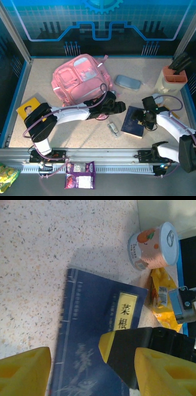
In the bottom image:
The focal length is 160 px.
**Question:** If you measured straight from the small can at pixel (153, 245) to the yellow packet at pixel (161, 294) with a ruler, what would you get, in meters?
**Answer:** 0.090 meters

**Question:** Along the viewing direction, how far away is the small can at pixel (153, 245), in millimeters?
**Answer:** 261 millimeters

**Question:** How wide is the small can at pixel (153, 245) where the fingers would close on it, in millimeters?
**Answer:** 94 millimeters

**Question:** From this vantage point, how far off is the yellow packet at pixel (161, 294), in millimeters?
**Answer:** 292 millimeters

